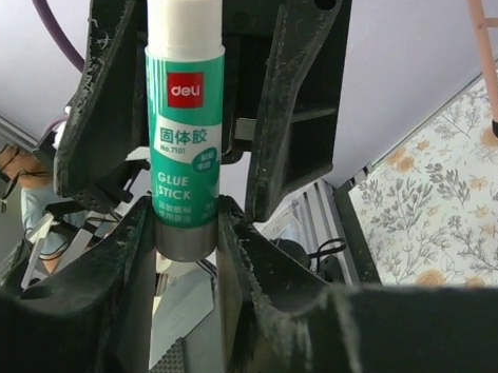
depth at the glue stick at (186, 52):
10.5 centimetres.
